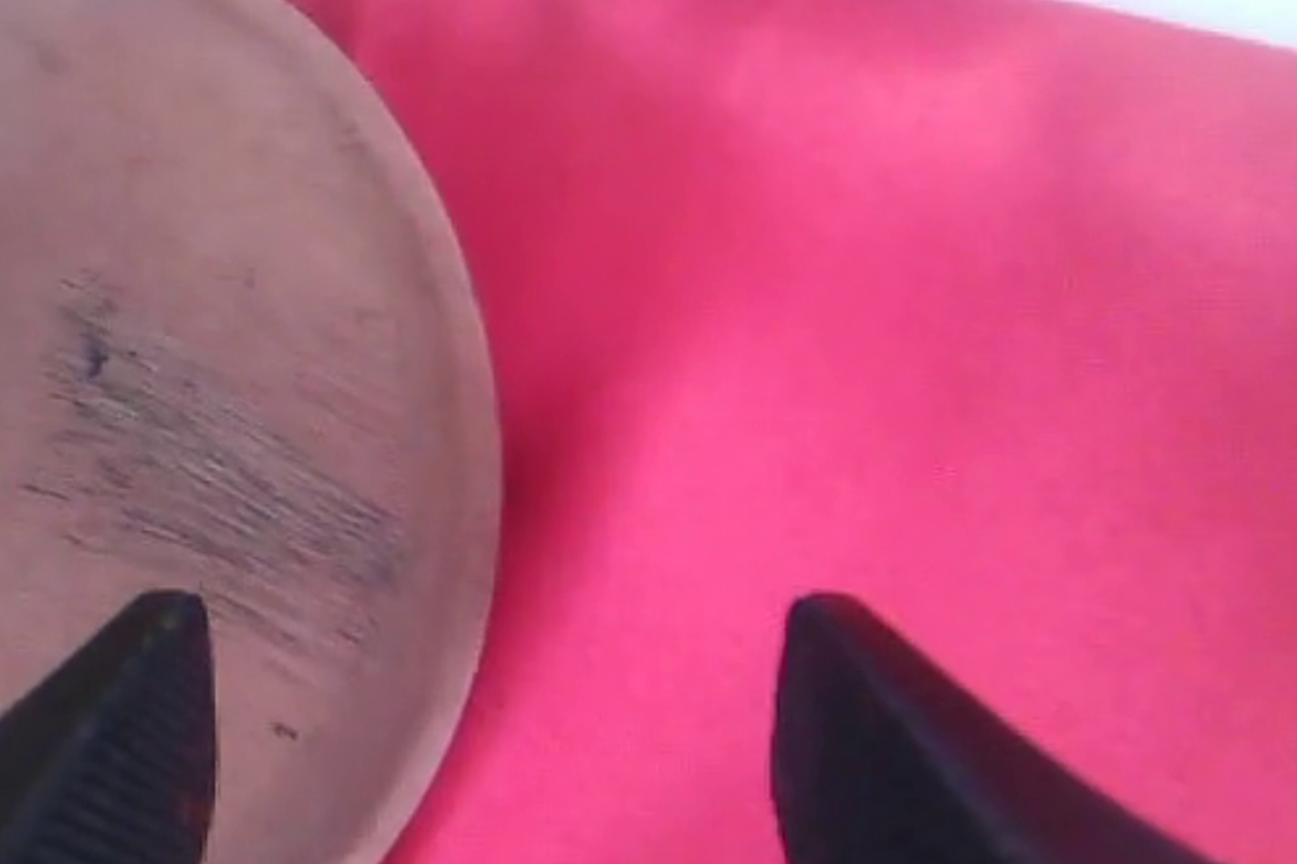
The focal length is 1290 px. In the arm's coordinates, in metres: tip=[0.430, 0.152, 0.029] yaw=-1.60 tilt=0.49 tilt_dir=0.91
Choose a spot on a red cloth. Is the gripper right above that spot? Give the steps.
Red cloth: at (904, 292)
Where the gripper would land: (617, 587)
Gap right in the picture: about 0.031 m
Gap up in the picture: about 0.037 m
Picture right, in the arm's axes = (cos(yaw), sin(yaw)) = (cos(-1.60), sin(-1.60)) = (-0.029, -1.000)
Picture up, in the arm's axes = (-sin(yaw), cos(yaw)) = (1.000, -0.029)
Move = gap right * picture right + gap up * picture up = 0.031 * (-0.029, -1.000) + 0.037 * (1.000, -0.029) = (0.036, -0.032) m
New position = tip + move = (0.430, 0.152) + (0.036, -0.032) = (0.466, 0.120) m
Distance to move = sqrt(0.036^2 + (-0.032)^2) = 0.048 m
Lined up (within 0.02 m)? 0.048 >= 0.02, so no
